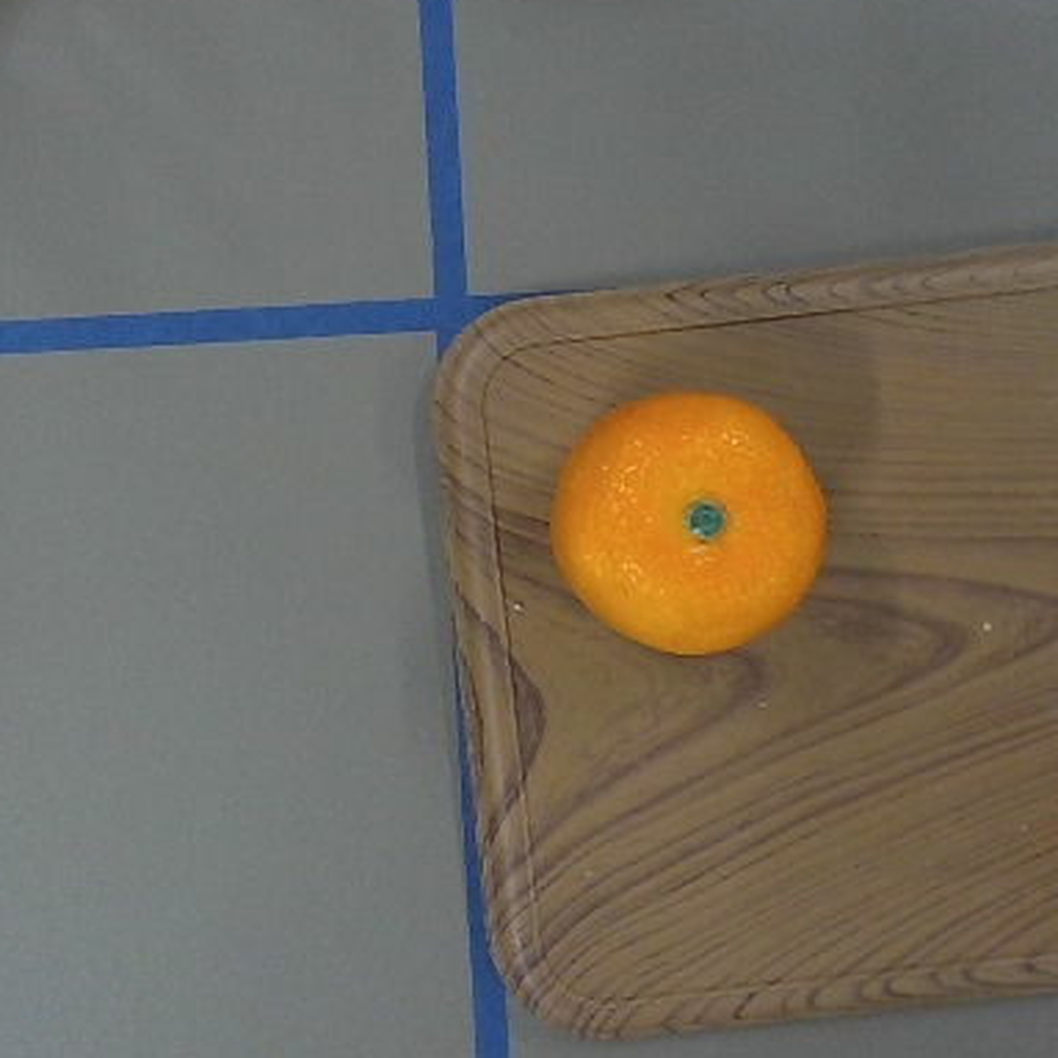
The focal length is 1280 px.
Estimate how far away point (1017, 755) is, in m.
0.37
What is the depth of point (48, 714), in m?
0.39
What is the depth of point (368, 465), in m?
0.39
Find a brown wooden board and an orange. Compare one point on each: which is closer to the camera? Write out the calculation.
Brown wooden board: at (915, 810), depth ≈ 37.2 cm
Orange: at (691, 523), depth ≈ 32.9 cm
Compare the depths: 32.9 < 37.2
Answer: orange
